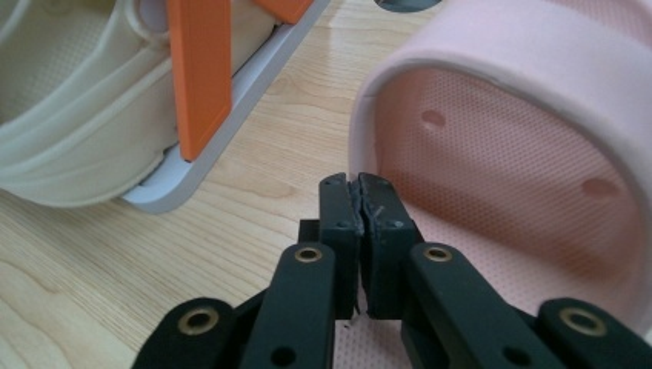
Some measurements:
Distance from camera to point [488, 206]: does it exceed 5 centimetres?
Yes
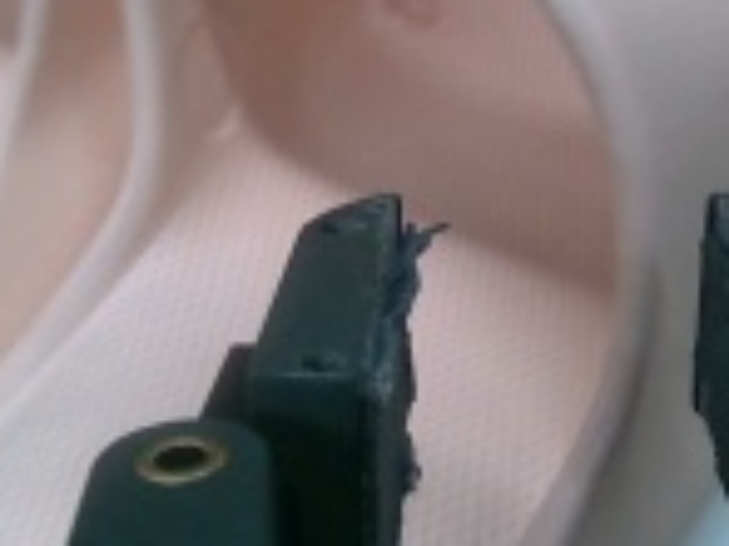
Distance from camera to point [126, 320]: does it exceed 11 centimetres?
Yes
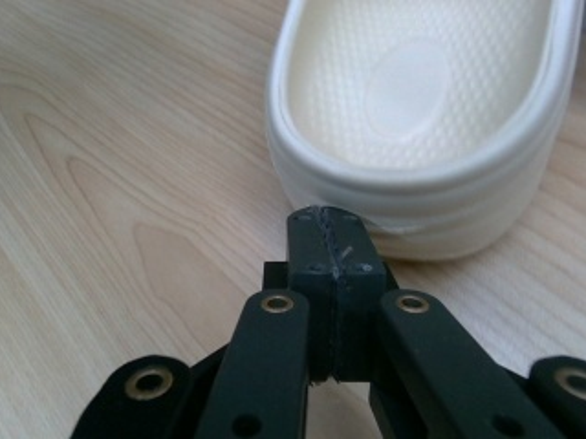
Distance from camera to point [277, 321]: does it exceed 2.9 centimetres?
Yes
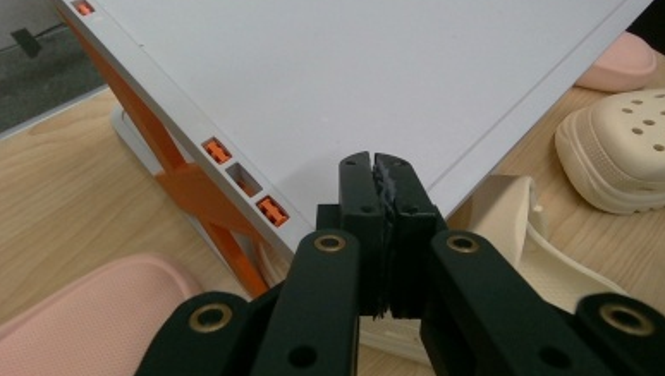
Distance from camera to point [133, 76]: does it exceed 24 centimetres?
No
